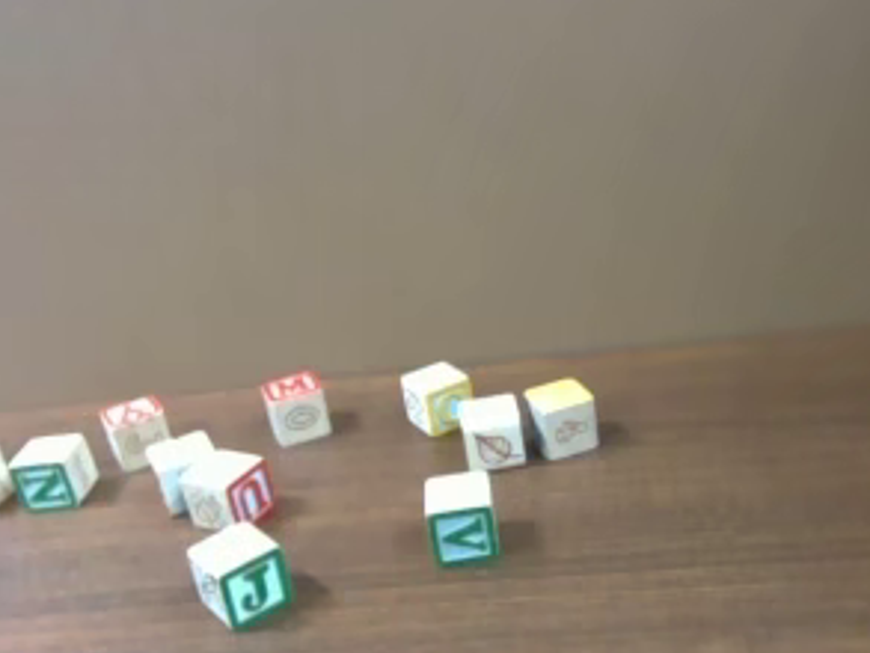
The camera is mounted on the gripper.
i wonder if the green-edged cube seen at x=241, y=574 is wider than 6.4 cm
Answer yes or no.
No
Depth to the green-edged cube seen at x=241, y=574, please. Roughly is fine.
0.41 m
